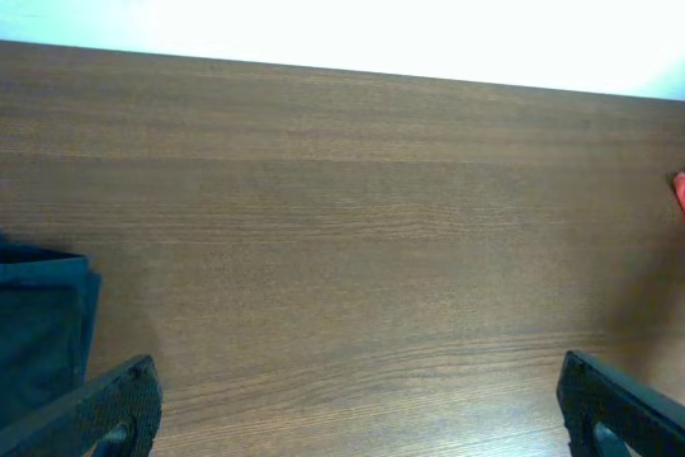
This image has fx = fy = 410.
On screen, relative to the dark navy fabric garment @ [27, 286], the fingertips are lower.
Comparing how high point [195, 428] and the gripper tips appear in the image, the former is lower.
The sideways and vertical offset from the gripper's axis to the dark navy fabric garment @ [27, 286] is 26.9 cm left and 11.3 cm down.
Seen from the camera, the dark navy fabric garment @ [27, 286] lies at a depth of 32.7 cm.
